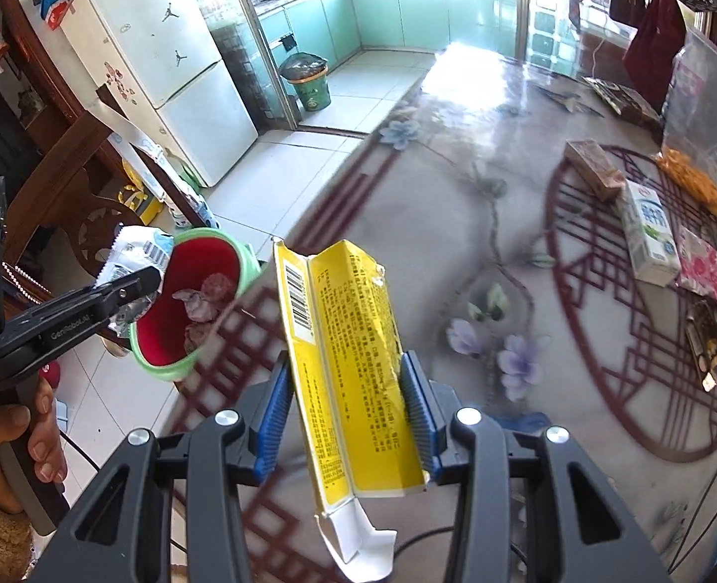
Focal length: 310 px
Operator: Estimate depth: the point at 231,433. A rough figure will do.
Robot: 7 cm
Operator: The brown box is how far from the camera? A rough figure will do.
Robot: 26 cm
